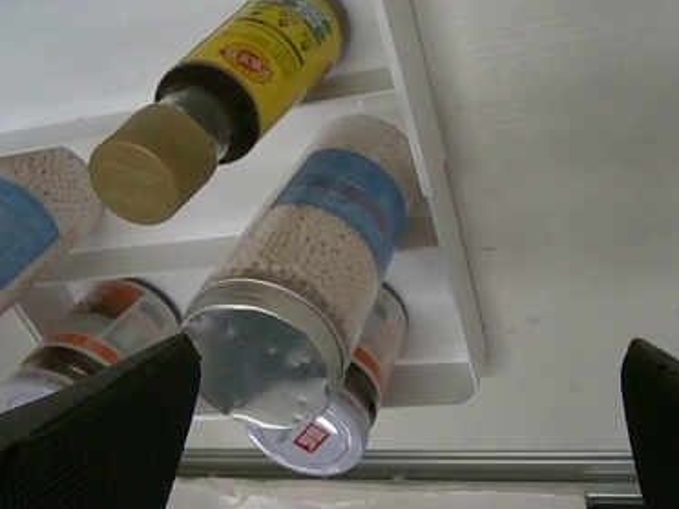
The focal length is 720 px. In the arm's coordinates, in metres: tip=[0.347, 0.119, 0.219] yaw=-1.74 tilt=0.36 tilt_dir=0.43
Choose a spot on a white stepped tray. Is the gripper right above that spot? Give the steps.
White stepped tray: at (30, 50)
Where the gripper would land: (522, 53)
Error right in the image ≈ -0.247 m
Error up in the image ≈ -0.012 m
Image right, in the arm's axes = (cos(yaw), sin(yaw)) = (cos(-1.74), sin(-1.74)) = (-0.168, -0.986)
Image up, in the arm's axes = (-sin(yaw), cos(yaw)) = (0.986, -0.168)
Move = error right × image right + error up × image up = -0.247 × (-0.168, -0.986) + (-0.012) × (0.986, -0.168) = (0.030, 0.246) m
Goal = tip + move = (0.347, 0.119) + (0.030, 0.246) = (0.377, 0.365) m
Distance to move = √(0.030² + 0.246²) = 0.248 m
Lined up (within 0.02 m)? 0.248 ≥ 0.02, so no
